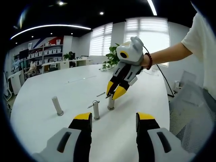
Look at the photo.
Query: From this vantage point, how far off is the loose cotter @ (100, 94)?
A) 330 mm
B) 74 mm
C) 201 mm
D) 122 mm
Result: A) 330 mm
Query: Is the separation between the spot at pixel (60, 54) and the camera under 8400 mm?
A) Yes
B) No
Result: A) Yes
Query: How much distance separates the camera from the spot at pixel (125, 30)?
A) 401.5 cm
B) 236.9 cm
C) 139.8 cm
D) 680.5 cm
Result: B) 236.9 cm
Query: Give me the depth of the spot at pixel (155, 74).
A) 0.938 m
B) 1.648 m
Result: A) 0.938 m
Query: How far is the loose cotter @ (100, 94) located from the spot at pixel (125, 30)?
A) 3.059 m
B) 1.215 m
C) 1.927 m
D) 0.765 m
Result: A) 3.059 m
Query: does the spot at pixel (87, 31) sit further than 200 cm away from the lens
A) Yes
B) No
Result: A) Yes
